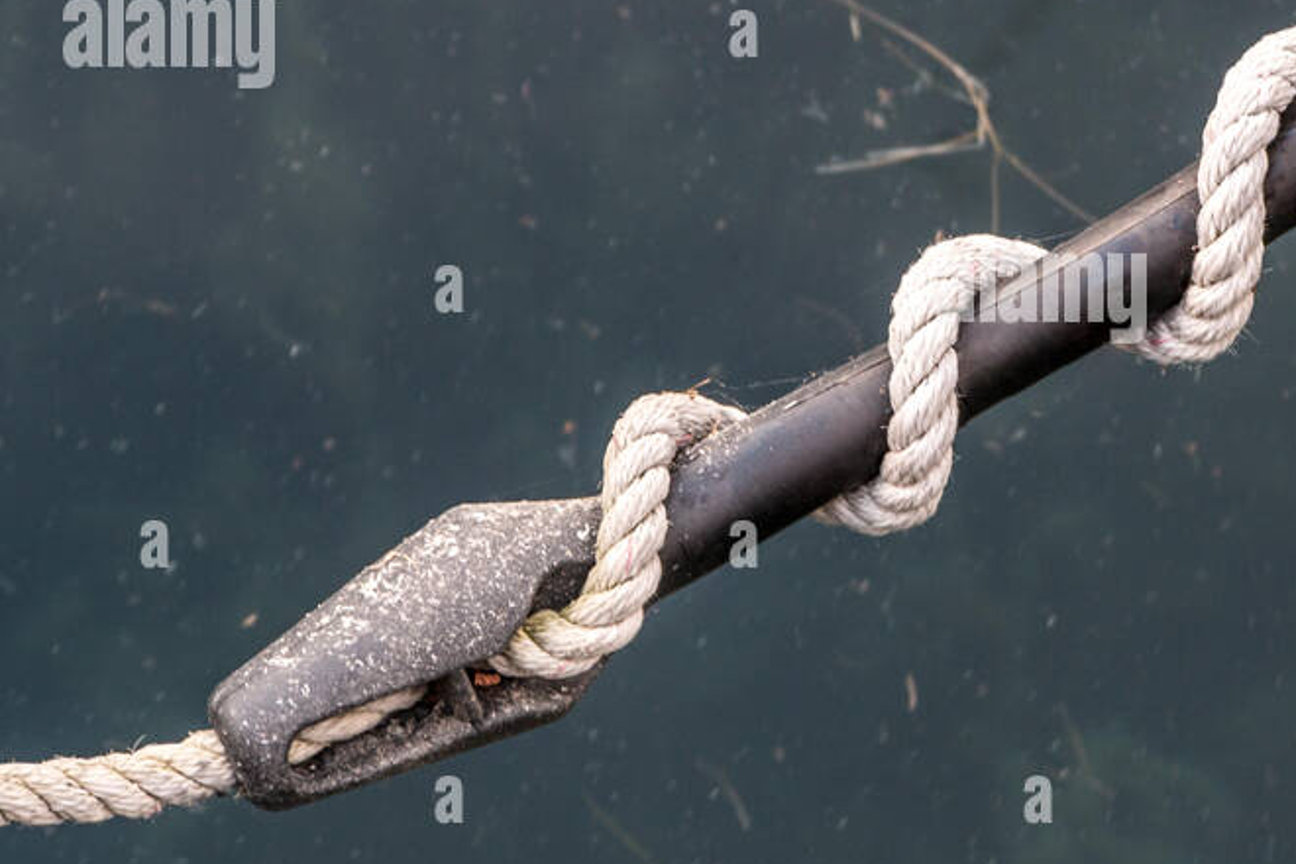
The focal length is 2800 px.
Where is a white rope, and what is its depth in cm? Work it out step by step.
Pixel: (927, 379)
Endpoints: (876, 533), (974, 234)
Span in pixels = √((974 - 876)² + (533 - 234)²) = 315 px
True span ≈ 6.7 cm
Depth = focal length × true span / span in pixels = 2800 × 6.7 / 315 = 59.6 cm
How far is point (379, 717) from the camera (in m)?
0.589
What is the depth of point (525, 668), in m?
0.594
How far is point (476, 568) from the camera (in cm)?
58.1
